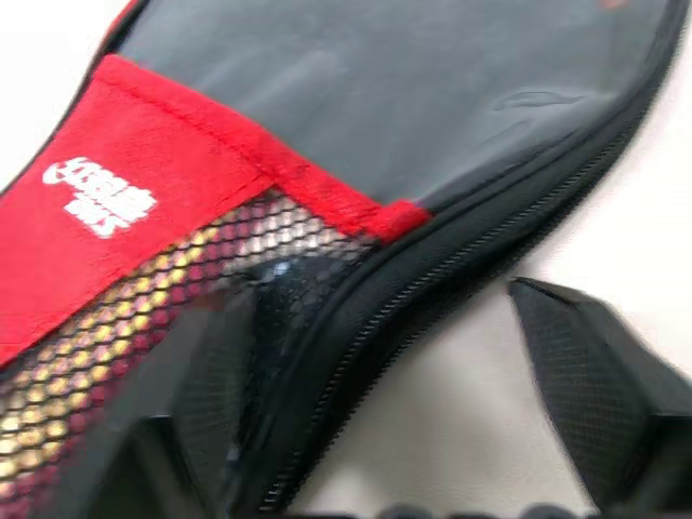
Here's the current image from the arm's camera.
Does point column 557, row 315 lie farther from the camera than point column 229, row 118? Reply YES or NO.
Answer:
NO
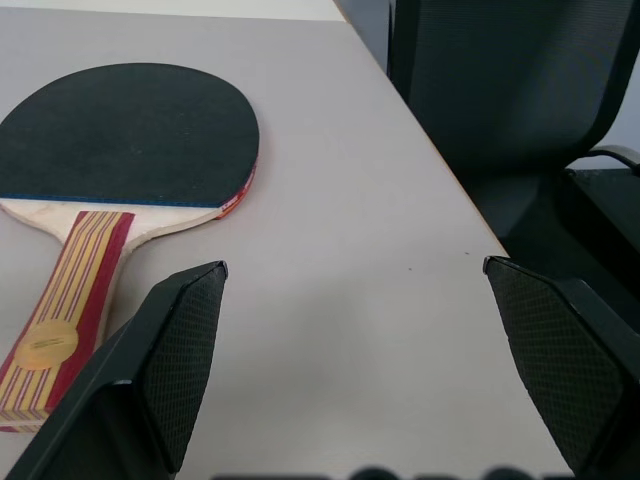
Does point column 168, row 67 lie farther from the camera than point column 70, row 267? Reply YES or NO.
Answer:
YES
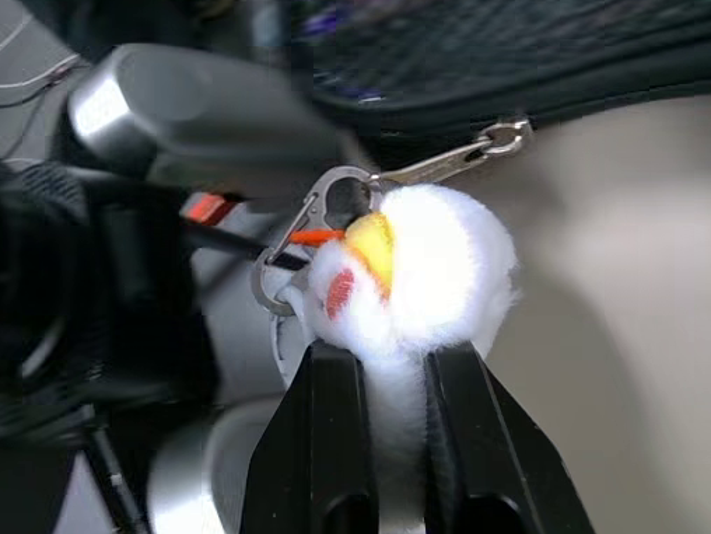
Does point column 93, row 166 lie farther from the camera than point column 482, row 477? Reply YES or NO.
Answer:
YES
